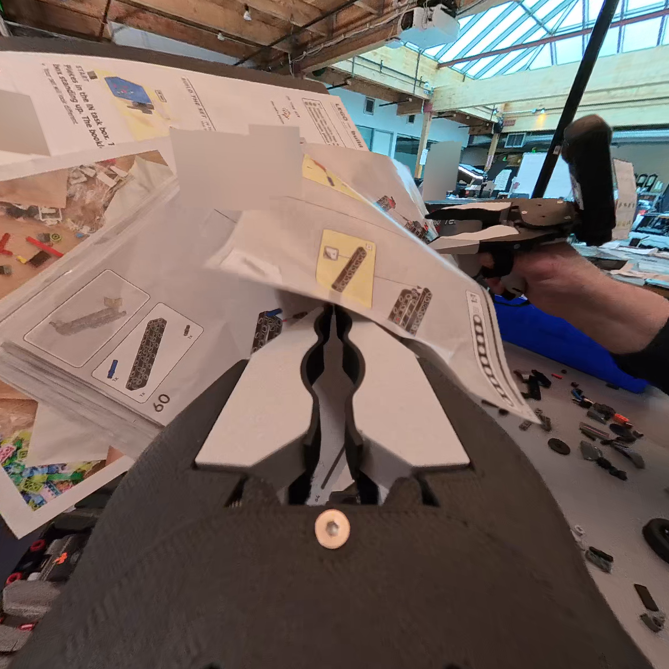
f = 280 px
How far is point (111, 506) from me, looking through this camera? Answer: 5.6 centimeters.
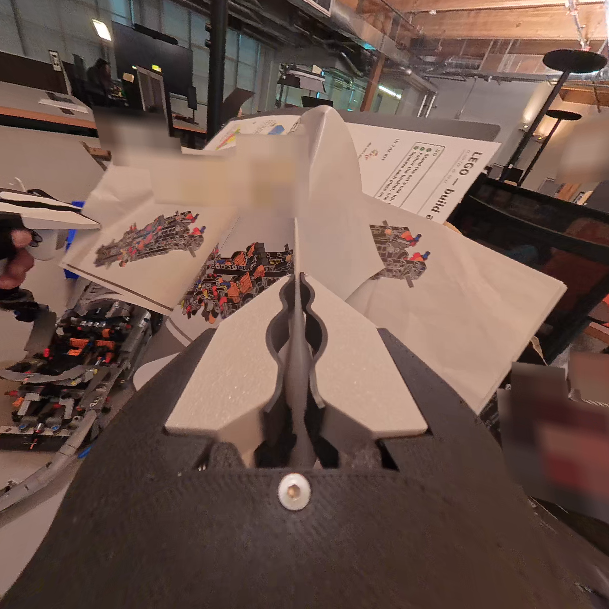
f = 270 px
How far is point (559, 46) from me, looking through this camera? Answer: 451.8 centimeters.
